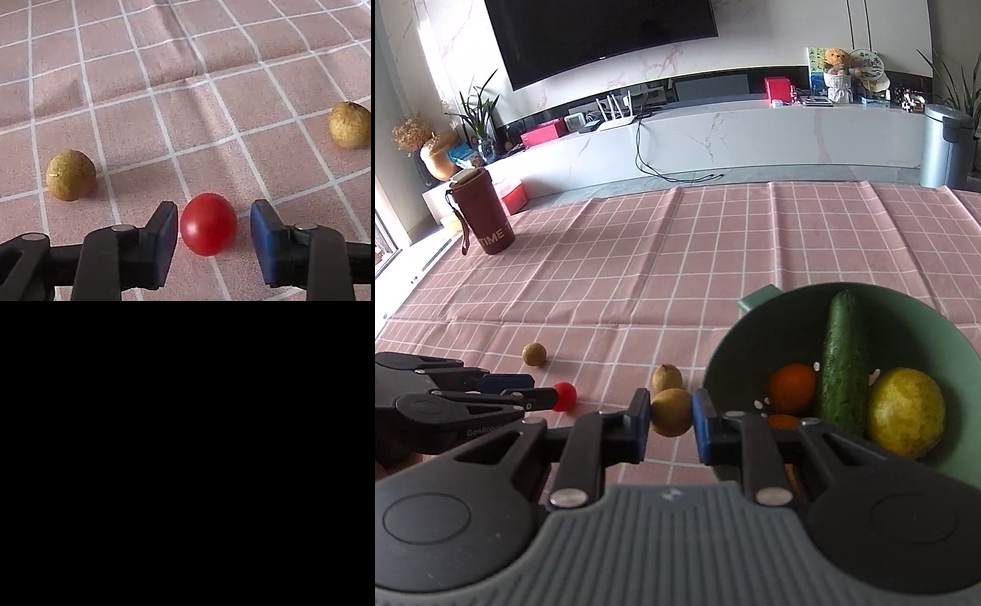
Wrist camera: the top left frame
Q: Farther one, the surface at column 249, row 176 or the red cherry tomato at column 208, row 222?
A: surface at column 249, row 176
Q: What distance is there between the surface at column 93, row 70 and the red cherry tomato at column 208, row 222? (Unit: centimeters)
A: 14
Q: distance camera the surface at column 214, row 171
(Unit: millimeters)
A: 221
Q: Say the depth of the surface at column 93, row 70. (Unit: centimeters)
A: 27
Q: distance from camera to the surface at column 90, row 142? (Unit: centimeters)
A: 23
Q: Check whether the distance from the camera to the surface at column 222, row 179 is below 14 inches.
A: yes
